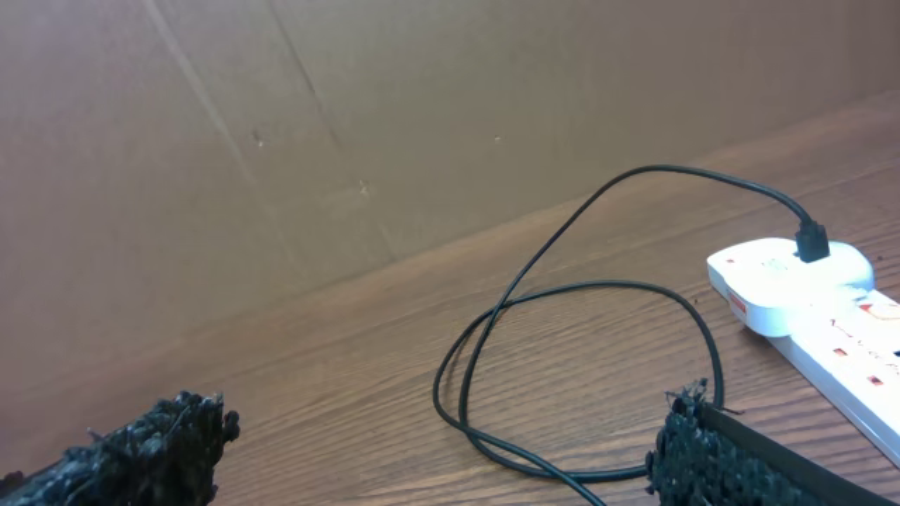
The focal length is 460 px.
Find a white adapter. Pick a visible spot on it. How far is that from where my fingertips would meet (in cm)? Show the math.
Where the fingertips would meet: at (444, 418), depth ≈ 9.5 cm
White adapter: at (810, 304), depth ≈ 25.6 cm
Forward = object depth - fingertip depth = 25.6 - 9.5 = 16.1 cm
Right of the fingertips ≈ 20.7 cm
Down from the fingertips ≈ -0.5 cm
Distance = sqrt(forward^2 + right^2 + down^2) = sqrt(16.1^2 + 20.7^2 + (-0.5)^2) = 26.2 cm
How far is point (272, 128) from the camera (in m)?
0.592
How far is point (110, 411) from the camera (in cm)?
60.3
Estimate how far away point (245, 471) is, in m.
0.392
